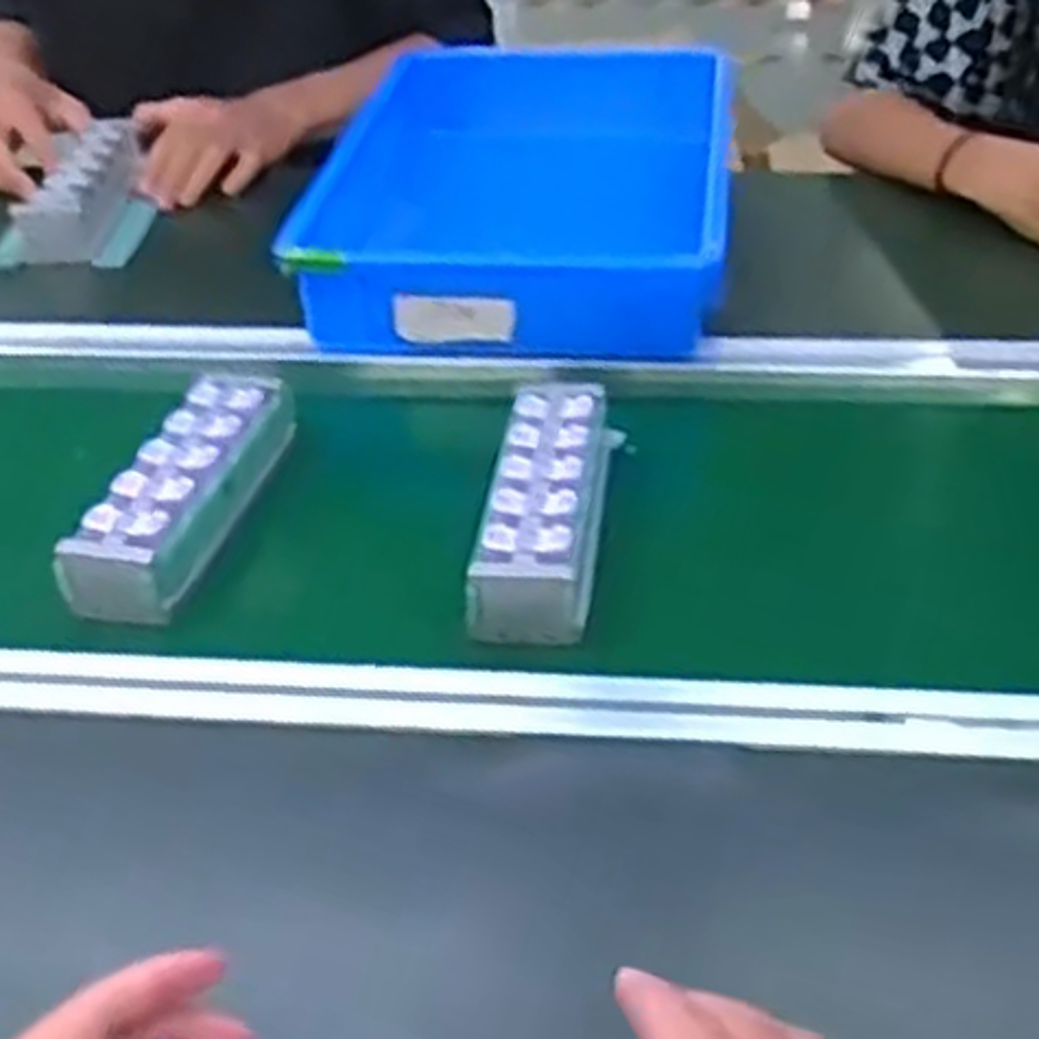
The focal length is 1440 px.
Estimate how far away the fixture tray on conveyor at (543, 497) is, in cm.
79.7
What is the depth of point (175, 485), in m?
0.793
